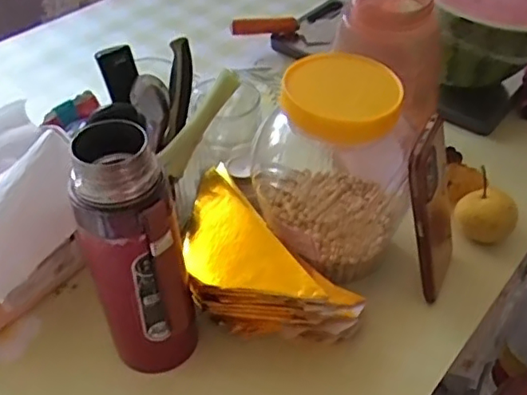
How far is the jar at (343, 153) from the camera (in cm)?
53.8
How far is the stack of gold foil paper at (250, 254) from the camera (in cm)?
52.2
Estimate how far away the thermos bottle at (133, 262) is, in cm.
44.2
